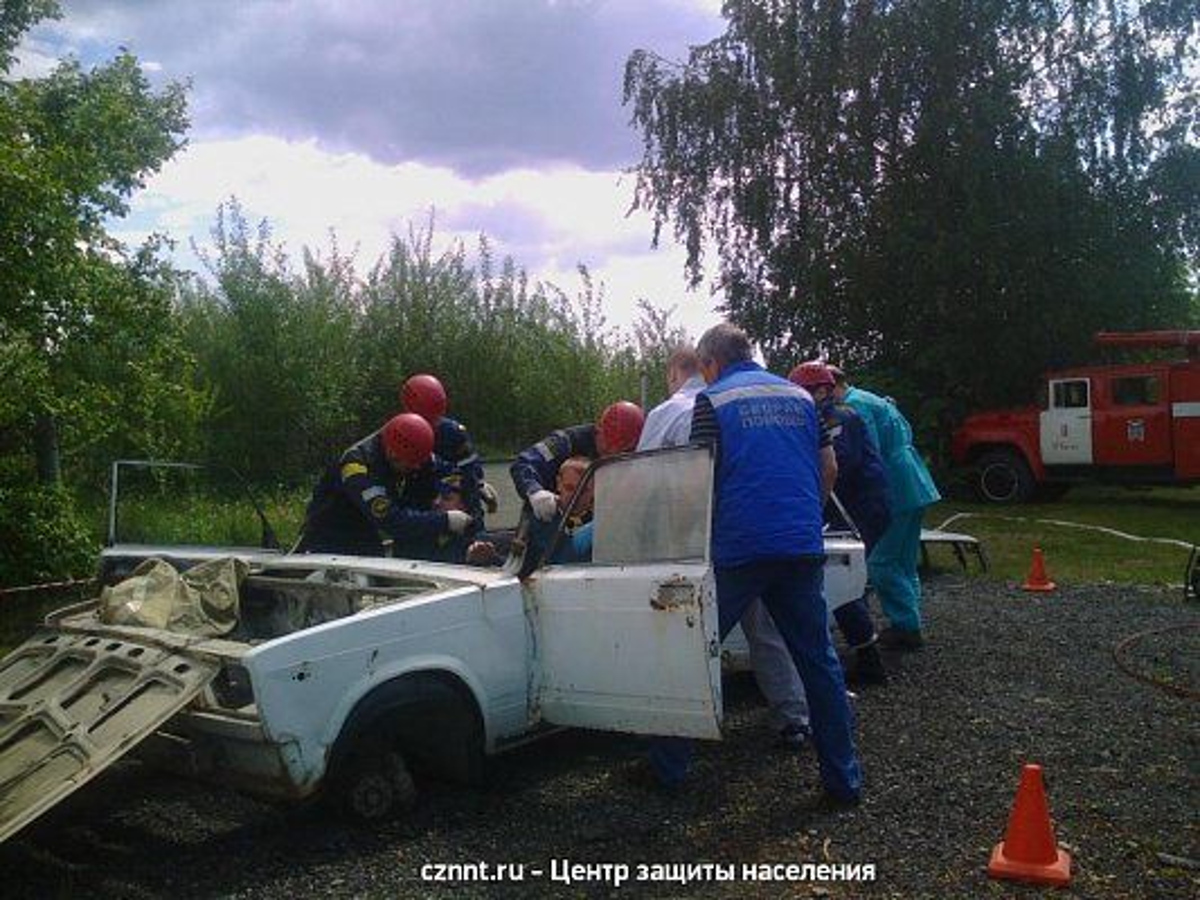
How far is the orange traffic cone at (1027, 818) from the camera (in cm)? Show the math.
Edges: (1029, 763), (1029, 883)
True size ≈ 38.9 cm
Size in pixels = 883 − 763 = 120 px
Focal length ≈ 1160 px
Depth = focal length × true size / size in pixels = 1160 × 38.9 / 120 = 376.0 cm
